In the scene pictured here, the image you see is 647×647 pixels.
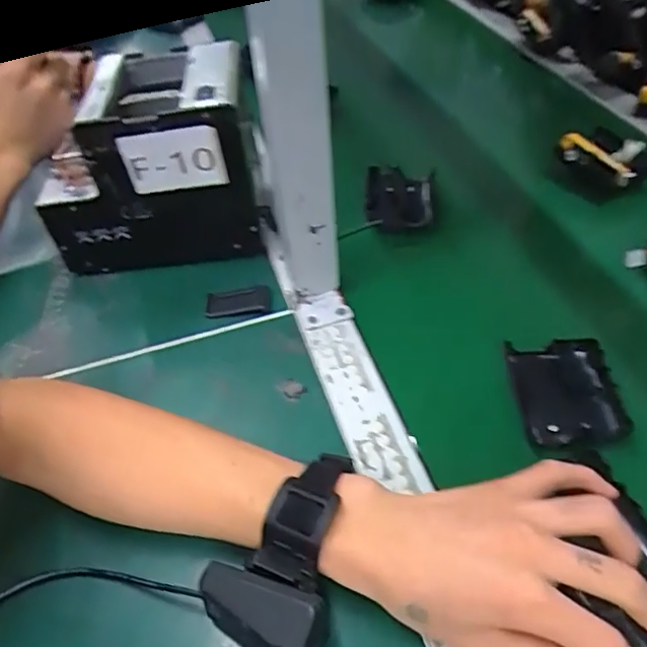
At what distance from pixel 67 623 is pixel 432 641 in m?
0.210

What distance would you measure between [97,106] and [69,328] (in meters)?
0.185

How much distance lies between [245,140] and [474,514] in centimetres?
32.3

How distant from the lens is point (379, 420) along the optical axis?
410 millimetres

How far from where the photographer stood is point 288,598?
11.45 inches

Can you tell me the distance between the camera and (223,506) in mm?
326

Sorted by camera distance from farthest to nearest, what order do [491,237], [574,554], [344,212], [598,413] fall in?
[491,237] → [344,212] → [598,413] → [574,554]

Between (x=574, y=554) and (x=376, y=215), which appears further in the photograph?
(x=376, y=215)

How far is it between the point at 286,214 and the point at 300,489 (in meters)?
0.243

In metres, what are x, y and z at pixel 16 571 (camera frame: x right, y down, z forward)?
(-0.187, 0.151, 0.352)

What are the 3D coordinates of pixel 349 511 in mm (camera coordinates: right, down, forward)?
(14, 101, 310)

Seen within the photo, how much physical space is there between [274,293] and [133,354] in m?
0.126

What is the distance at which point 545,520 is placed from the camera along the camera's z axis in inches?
11.52

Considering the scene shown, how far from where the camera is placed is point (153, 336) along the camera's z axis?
0.484 meters

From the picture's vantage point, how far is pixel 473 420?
1.974 feet

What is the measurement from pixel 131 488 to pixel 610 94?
71.0 cm

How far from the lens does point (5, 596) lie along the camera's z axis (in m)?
0.341

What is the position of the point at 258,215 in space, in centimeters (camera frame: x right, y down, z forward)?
(-5.9, -9.8, 52.4)

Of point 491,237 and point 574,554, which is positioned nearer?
point 574,554

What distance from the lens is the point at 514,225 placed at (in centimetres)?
64.4

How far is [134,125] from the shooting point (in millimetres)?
437

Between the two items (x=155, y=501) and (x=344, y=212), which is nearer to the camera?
(x=155, y=501)

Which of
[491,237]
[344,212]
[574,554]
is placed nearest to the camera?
[574,554]
